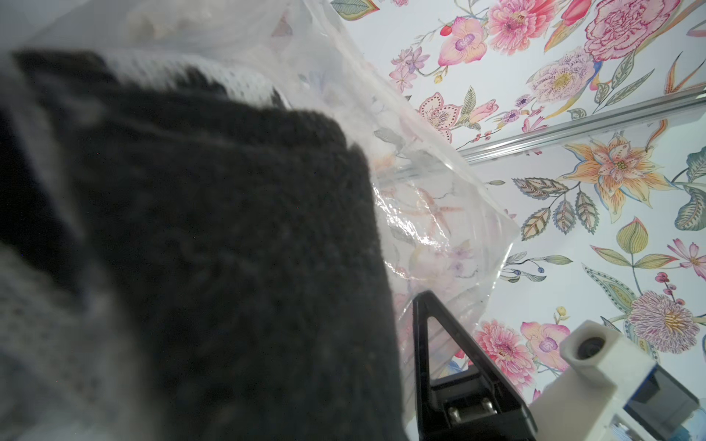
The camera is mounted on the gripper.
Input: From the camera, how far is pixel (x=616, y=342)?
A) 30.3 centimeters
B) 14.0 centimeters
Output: B
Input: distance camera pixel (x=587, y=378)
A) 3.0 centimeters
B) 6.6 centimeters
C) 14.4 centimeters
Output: C
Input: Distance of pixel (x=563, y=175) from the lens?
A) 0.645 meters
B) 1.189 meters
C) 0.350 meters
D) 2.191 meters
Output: A
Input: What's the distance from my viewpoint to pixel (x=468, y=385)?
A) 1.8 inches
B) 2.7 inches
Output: B
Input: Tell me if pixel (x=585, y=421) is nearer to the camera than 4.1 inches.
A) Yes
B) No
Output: B
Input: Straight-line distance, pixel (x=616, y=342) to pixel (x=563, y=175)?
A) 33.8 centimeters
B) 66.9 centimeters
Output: B
